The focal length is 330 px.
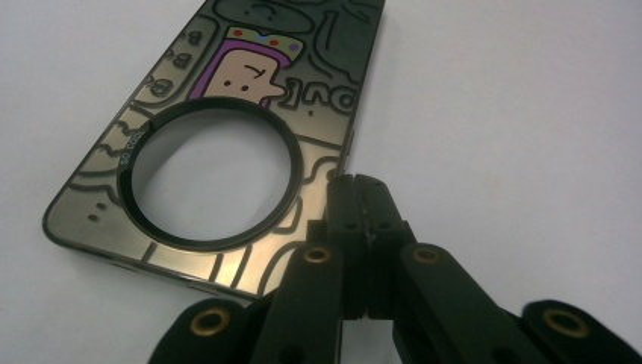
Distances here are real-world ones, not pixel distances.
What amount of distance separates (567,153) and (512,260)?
0.208 feet

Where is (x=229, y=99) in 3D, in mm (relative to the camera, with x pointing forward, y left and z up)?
(106, 30, 27)

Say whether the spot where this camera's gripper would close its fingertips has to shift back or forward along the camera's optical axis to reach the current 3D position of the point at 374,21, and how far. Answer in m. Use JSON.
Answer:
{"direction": "forward", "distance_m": 0.038}

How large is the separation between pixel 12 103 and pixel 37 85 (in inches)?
0.43

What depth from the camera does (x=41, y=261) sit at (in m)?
0.097

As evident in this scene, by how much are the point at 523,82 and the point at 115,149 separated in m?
0.181

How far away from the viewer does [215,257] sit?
84mm

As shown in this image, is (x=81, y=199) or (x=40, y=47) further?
(x=40, y=47)

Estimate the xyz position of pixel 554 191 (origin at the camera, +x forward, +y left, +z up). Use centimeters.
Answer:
(13.2, -9.4, -0.4)

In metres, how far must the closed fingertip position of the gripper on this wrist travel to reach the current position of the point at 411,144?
0.041

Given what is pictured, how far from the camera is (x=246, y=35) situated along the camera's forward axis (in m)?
0.129

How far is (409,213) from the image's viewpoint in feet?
0.391

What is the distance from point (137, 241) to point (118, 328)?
0.026 m

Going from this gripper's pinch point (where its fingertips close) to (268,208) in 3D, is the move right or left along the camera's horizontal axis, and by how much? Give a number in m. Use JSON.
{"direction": "left", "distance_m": 0.028}

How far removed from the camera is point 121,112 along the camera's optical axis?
0.102 meters

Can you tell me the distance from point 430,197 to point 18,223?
13.7 centimetres

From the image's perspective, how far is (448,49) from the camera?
16.9 centimetres

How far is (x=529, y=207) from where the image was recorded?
12.7 cm

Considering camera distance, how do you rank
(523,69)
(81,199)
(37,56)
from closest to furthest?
(81,199) → (37,56) → (523,69)

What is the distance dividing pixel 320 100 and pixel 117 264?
0.081 m

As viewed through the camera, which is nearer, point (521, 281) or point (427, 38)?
point (521, 281)

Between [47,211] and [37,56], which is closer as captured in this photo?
[47,211]

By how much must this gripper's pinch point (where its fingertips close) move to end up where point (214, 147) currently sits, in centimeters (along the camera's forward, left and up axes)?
(1.0, 5.0, 2.0)

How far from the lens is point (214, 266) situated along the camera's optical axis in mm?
82

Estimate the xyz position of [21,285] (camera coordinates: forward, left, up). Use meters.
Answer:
(0.094, 0.086, -0.030)

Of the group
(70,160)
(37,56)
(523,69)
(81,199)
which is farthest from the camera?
(523,69)

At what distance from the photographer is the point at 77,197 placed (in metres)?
0.098
